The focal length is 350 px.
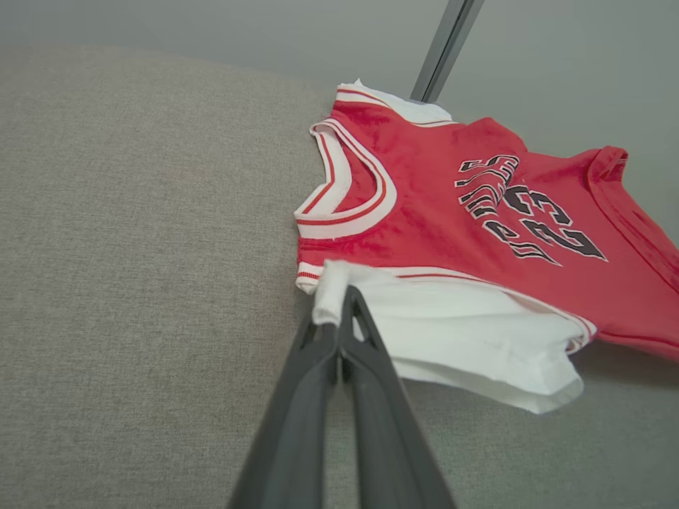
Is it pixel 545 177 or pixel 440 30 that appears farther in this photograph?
pixel 440 30

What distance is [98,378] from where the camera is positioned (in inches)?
7.16

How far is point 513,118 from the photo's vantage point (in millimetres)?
828

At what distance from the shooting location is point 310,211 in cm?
27.1

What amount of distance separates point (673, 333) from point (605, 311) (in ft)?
0.23

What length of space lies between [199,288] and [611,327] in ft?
0.97

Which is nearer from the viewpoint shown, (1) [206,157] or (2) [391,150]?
(1) [206,157]

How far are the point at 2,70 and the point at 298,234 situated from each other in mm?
355

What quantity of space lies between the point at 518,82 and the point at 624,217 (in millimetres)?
528

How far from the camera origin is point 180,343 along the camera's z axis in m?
0.20

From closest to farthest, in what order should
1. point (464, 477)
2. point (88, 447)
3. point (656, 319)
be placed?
point (88, 447) < point (464, 477) < point (656, 319)

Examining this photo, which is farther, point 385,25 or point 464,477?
point 385,25

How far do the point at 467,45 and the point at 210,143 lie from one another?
637mm

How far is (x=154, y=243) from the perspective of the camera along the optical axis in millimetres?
233

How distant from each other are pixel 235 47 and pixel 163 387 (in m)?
0.69

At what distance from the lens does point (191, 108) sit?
339 mm

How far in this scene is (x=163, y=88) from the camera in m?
0.36

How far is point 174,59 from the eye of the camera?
1.333ft

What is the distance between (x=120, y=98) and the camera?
0.33 meters

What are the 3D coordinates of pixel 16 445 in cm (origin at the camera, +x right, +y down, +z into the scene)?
(-15.7, 9.3, 15.8)

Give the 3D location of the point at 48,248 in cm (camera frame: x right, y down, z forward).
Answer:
(-18.4, -0.4, 21.5)

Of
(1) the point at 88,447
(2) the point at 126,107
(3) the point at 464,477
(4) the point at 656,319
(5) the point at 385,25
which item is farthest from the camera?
(5) the point at 385,25

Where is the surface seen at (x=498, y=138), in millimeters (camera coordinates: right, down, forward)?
(177, -129, 384)
